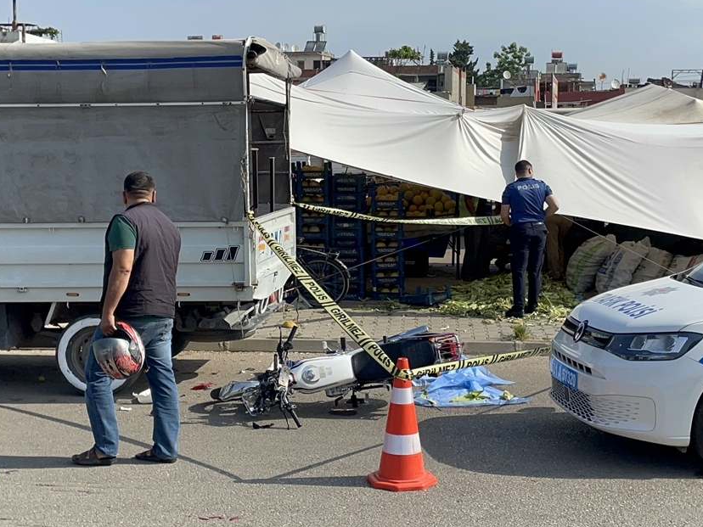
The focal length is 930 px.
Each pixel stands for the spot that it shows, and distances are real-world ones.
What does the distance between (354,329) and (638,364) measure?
2166mm

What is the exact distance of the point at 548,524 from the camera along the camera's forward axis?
485 cm

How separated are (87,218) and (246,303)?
150 centimetres

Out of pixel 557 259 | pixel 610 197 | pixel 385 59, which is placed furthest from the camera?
pixel 385 59

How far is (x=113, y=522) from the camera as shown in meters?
4.96

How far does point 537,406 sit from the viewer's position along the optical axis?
7.32 meters

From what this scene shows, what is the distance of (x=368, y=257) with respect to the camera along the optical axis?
42.6 ft

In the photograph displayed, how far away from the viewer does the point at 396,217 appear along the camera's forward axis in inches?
515

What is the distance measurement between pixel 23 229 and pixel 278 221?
229cm

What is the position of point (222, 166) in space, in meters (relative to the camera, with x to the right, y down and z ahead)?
(-1.08, -0.81, 7.73)

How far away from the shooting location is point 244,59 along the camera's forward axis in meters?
7.54

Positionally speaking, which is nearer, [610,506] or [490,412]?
[610,506]

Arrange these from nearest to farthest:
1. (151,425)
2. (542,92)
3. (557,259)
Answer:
(151,425), (557,259), (542,92)

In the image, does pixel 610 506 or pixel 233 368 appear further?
pixel 233 368

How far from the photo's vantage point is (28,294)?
306 inches

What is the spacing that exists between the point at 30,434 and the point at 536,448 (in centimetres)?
361

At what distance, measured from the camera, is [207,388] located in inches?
323

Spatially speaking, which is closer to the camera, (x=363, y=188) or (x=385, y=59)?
(x=363, y=188)

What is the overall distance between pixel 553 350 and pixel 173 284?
8.63ft

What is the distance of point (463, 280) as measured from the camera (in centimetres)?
1439

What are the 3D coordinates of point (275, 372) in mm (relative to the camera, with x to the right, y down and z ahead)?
(-578, 835, 7075)

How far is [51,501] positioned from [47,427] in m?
1.75

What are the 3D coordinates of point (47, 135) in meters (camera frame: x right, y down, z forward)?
(-2.54, -1.07, 7.78)
